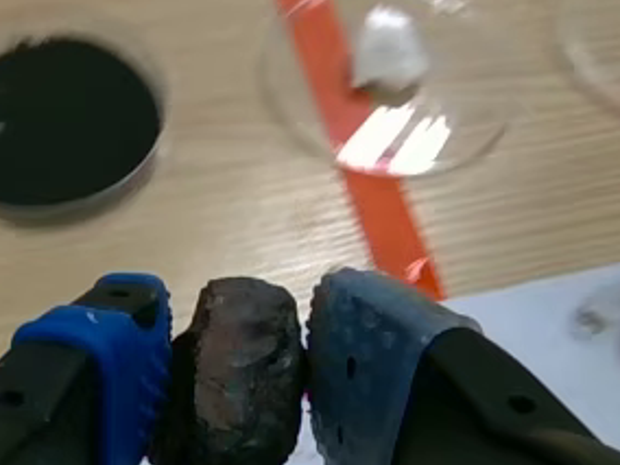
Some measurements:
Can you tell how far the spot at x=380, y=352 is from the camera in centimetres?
12.4 centimeters
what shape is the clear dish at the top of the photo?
round and shallow
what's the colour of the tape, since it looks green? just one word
orange
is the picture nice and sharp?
no, it's pretty blurry, especially in the background.
